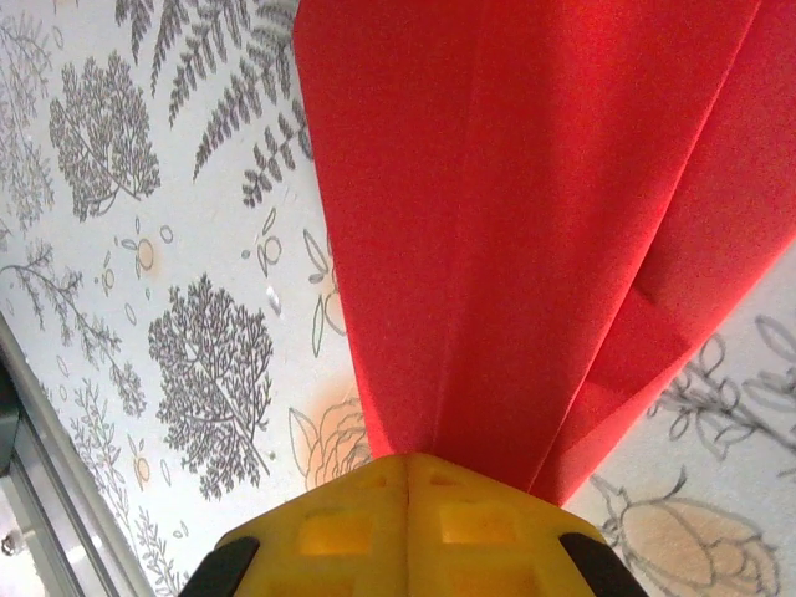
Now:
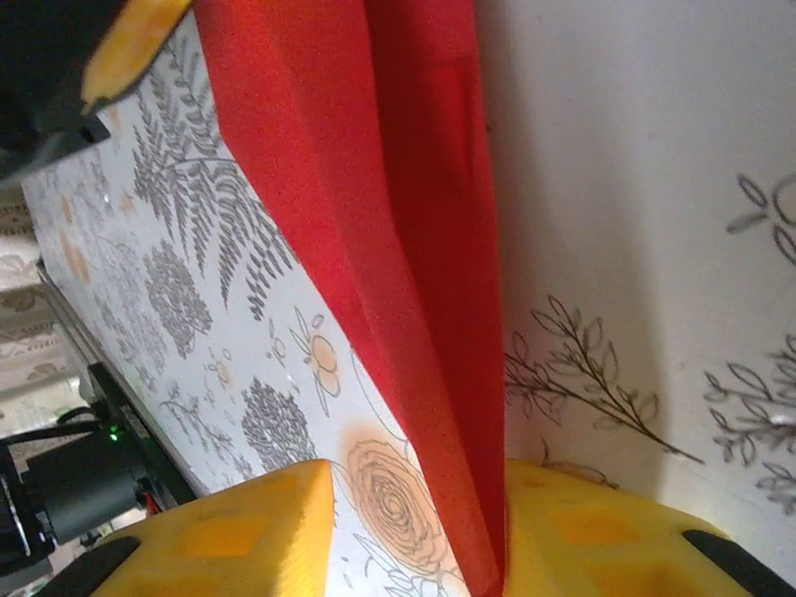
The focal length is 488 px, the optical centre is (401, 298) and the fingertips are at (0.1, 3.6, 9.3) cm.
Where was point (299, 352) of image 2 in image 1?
[305, 264]
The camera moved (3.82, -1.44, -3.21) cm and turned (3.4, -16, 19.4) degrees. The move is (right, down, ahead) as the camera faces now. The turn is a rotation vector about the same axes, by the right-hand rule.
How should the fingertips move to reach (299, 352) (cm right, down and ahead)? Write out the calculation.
Match in image 1: (305, 264)
Lens distortion: small
Corrected for the turn = (305, 264) rotated by (-3.4, 16, -19.4) degrees = (439, 303)
Disparity in x = 439 - 299 = 140 px
Pixels from centre = 439 - 401 = 38 px
Depth = (focal length * move right - pixels from centre * move ahead) / disparity = (488 * 3.82 - 38 * (-3.21)) / 140 = (1864.16 - (-121.98)) / 140 = 1986.14 / 140 = 14.2 cm
Right of the camera = (x - centre x) * depth / focal length = (299 - 401) * 14.2 / 488 = -3.0 cm
Down from the camera = (y - centre y) * depth / focal length = (352 - 298) * 14.2 / 488 = 1.6 cm
From the fingertips = (right, down, depth) - fingertips = (-3.0, 1.6, 14.2) - (0.1, 3.6, 9.3) = (-3.1, -2.0, 4.9) cm
Would closing now pinch that exact spot? no
